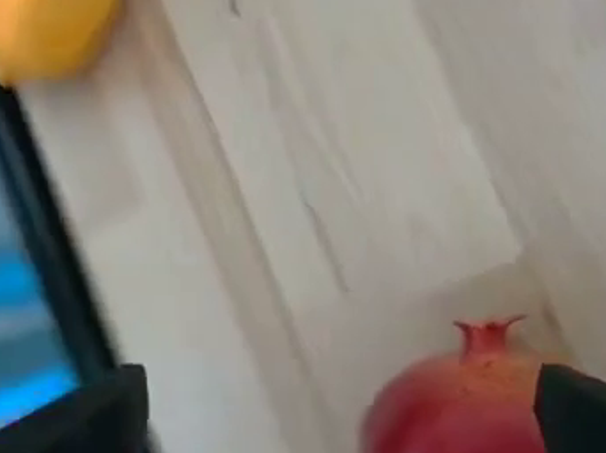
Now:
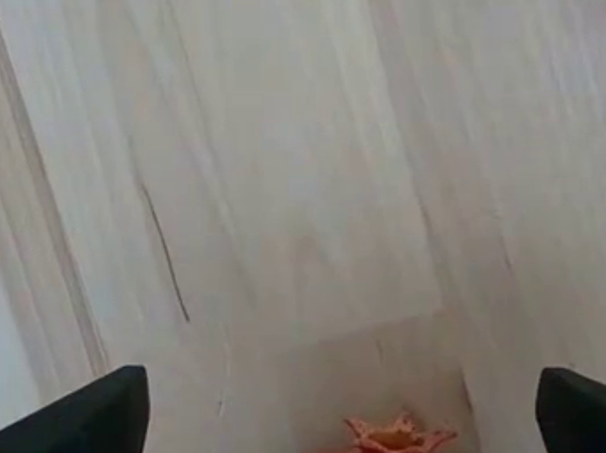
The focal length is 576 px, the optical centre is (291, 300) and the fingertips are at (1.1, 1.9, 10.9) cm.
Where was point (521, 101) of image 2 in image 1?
[556, 107]
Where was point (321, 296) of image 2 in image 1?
[435, 258]
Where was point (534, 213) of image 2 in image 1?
[580, 182]
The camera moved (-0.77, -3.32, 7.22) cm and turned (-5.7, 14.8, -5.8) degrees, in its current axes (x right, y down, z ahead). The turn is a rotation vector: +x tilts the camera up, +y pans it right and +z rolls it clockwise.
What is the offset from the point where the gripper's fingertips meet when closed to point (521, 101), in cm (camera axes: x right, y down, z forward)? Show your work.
Match in image 1: (556, 107)
Lens distortion: small
Without the rotation = (556, 107) rotated by (5.7, -14.8, 5.8) degrees = (417, 80)
Disparity in x = 417 - 521 = -104 px
Pixels from centre = 417 - 291 = 126 px
Depth = (focal length * move right - pixels from centre * move ahead) / disparity = (576 * (-0.77) - 126 * 7.22) / (-104) = (-443.52 - 909.72) / (-104) = -1353.24 / (-104) = 13.0 cm
Right of the camera = (x - centre x) * depth / focal length = (521 - 291) * 13.0 / 576 = 5.2 cm
Down from the camera = (y - centre y) * depth / focal length = (101 - 300) * 13.0 / 576 = -4.5 cm
Offset = (right, down, depth) - fingertips = (5.2, -4.5, 13.0) - (1.1, 1.9, 10.9) = (4.1, -6.4, 2.1) cm
Between the fingers? no
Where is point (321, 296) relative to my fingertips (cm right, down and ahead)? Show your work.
Match in image 1: (435, 258)
Lens distortion: small
Without the rotation = (435, 258) rotated by (5.7, -14.8, 5.8) degrees = (290, 209)
Disparity in y = 209 - 296 = -87 px
Pixels from centre = 209 - 300 = -91 px
Depth = (focal length * move down - pixels from centre * move ahead) / disparity = (576 * (-3.32) - (-91) * 7.22) / (-87) = (-1912.32 - (-657.02)) / (-87) = -1255.3 / (-87) = 14.4 cm
Right of the camera = (x - centre x) * depth / focal length = (321 - 291) * 14.4 / 576 = 0.8 cm
Down from the camera = (y - centre y) * depth / focal length = (296 - 300) * 14.4 / 576 = -0.1 cm
Offset = (right, down, depth) - fingertips = (0.8, -0.1, 14.4) - (1.1, 1.9, 10.9) = (-0.3, -2.0, 3.5) cm
Between the fingers? no
